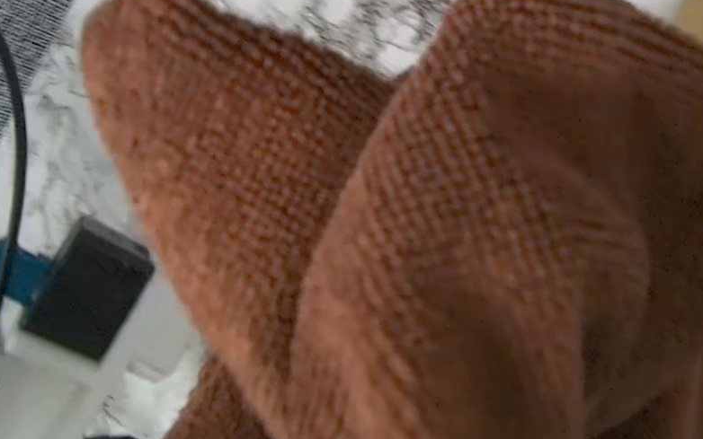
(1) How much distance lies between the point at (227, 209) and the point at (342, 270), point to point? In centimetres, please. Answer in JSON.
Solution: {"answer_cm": 1.4}
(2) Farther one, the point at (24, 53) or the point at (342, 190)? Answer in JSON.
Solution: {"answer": "point at (24, 53)"}
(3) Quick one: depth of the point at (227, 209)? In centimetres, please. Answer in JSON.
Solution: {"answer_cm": 6.4}
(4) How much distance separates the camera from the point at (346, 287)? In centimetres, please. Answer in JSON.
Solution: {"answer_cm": 5.8}
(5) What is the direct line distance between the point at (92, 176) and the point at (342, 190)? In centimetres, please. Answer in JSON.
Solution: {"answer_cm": 43.7}
